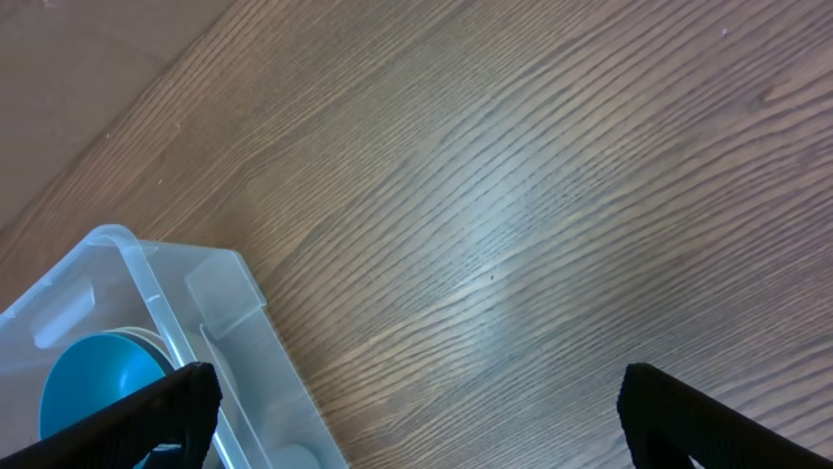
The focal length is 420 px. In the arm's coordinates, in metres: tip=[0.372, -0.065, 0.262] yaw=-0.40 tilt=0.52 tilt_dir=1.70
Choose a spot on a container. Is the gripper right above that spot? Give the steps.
Container: at (177, 291)
Going straight down, the gripper lands at: (504, 278)
Error right in the image ≈ -0.248 m
Error up in the image ≈ -0.009 m
Image right, in the arm's axes = (cos(yaw), sin(yaw)) = (cos(-0.40), sin(-0.40)) = (0.921, -0.389)
Image up, in the arm's axes = (-sin(yaw), cos(yaw)) = (0.389, 0.921)
Move = error right × image right + error up × image up = -0.248 × (0.921, -0.389) + (-0.009) × (0.389, 0.921) = (-0.232, 0.088) m
Goal = tip + move = (0.372, -0.065) + (-0.232, 0.088) = (0.140, 0.023) m
Distance to move = √((-0.232)² + 0.088²) = 0.248 m
Lined up (within 0.02 m)? 0.248 ≥ 0.02, so no
